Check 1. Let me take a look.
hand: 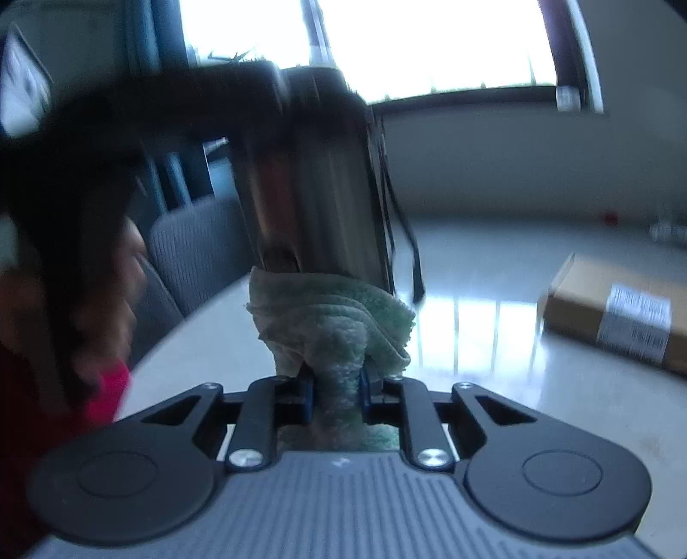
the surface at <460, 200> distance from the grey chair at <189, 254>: 29.5 in
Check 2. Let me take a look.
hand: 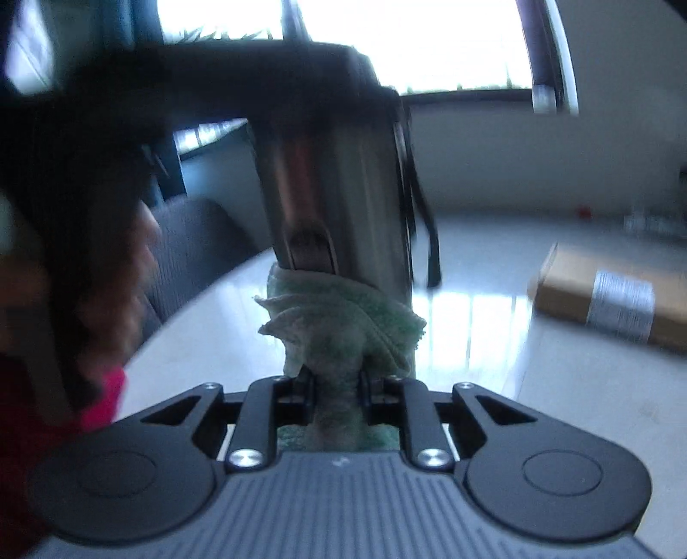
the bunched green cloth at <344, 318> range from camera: 4.3 in
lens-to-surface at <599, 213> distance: 22.6 in
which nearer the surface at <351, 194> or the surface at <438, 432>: The surface at <438, 432>
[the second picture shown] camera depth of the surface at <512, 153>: 23.6 in
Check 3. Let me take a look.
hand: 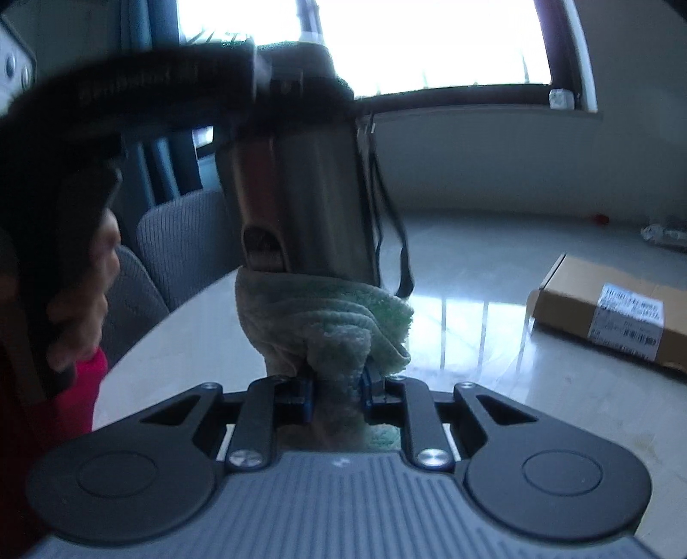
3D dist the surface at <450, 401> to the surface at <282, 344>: 2.4 in
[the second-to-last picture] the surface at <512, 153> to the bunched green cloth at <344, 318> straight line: 27.1 in
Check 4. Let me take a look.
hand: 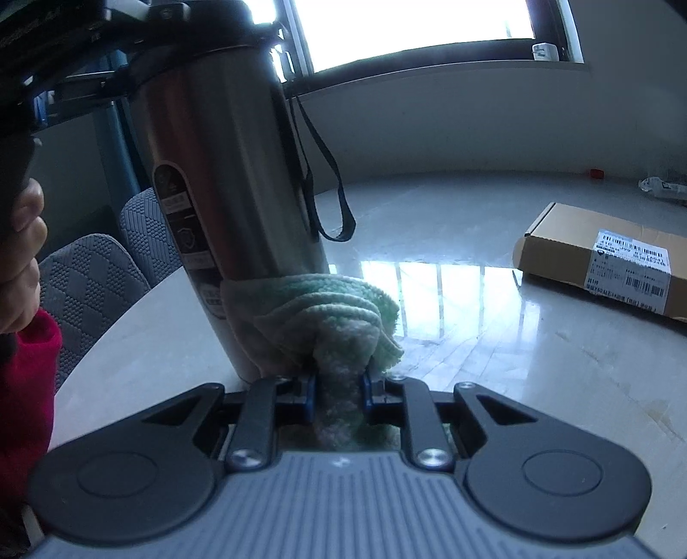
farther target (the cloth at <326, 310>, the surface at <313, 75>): The surface at <313, 75>
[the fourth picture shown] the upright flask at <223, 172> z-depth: 4.3 in
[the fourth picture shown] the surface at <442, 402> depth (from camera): 3.4 in
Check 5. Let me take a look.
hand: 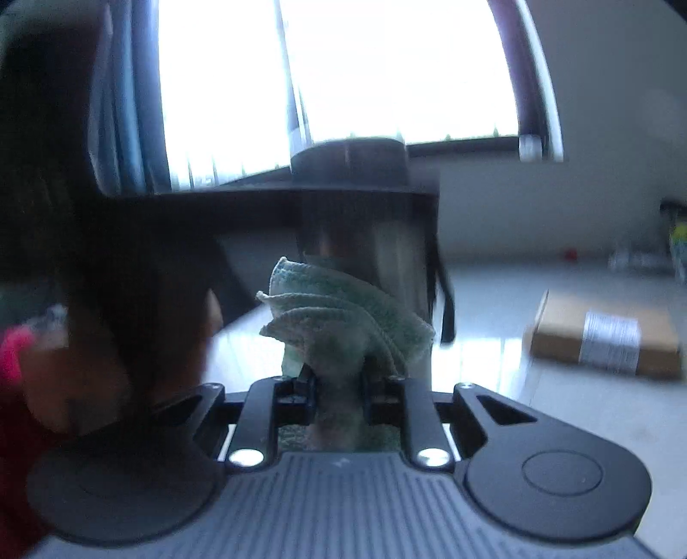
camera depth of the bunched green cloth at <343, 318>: 4.1 in
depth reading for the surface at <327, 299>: 4.2 in
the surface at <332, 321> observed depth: 4.0 in
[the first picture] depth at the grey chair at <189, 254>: 33.7 in
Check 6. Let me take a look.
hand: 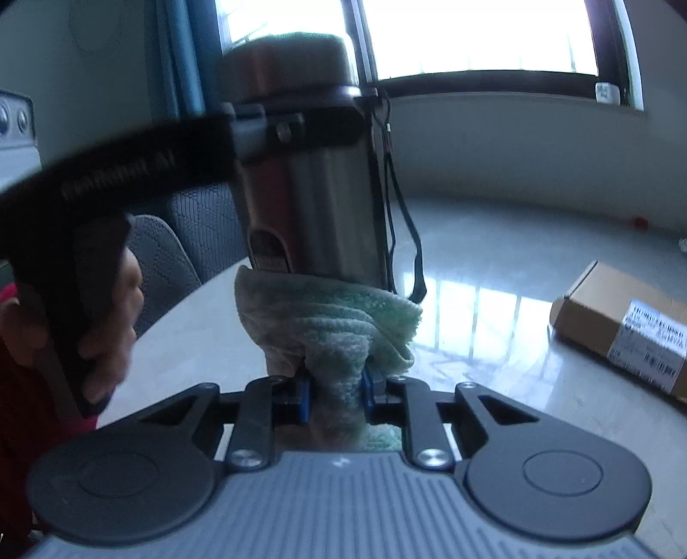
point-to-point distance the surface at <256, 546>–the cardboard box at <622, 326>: 12.0 in
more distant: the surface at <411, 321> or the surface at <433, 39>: The surface at <433, 39>
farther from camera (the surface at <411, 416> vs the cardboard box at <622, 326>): The cardboard box at <622, 326>
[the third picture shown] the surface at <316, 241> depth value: 4.2 in
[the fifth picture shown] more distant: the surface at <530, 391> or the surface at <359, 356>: The surface at <530, 391>
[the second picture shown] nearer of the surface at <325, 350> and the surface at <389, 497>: The surface at <389, 497>
